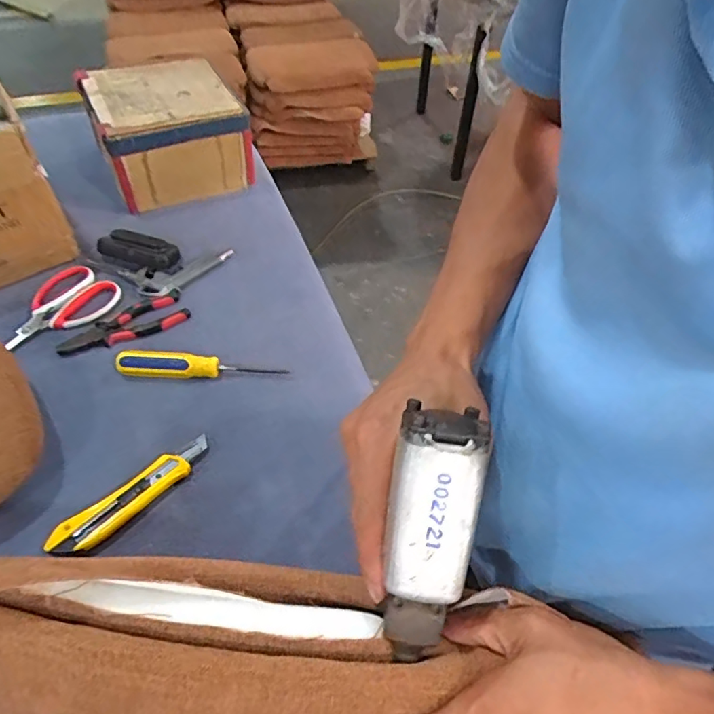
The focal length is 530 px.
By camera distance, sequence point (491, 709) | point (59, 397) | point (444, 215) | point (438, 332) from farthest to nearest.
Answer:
point (444, 215), point (59, 397), point (438, 332), point (491, 709)

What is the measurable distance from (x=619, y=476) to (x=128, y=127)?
764 mm

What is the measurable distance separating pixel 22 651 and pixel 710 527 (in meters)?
0.330

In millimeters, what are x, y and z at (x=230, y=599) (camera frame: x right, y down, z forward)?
(-69, 133, 289)

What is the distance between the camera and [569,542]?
10.77 inches

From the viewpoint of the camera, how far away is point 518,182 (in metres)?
0.354

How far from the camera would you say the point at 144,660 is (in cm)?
27.2

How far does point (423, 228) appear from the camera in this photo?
6.223ft

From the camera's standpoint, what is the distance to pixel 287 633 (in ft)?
0.932

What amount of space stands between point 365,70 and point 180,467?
1.691 m

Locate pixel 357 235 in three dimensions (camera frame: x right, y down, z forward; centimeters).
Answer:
(0.1, -45.7, 198.4)

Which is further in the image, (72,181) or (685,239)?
(72,181)

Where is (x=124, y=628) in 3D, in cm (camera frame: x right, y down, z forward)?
(-12.3, 14.3, 28.0)

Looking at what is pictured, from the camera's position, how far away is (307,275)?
788 millimetres

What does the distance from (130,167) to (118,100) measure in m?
0.133

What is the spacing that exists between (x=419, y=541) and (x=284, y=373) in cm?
41.1

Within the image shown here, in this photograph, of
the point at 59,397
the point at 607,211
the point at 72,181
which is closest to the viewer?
the point at 607,211

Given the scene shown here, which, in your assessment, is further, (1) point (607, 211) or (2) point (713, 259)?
(1) point (607, 211)

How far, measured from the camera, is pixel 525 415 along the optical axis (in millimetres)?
293

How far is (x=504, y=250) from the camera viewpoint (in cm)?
35.2

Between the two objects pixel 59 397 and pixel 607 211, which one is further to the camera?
pixel 59 397

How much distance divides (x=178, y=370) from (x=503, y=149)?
1.396 ft

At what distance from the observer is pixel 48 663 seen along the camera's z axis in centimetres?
27.6
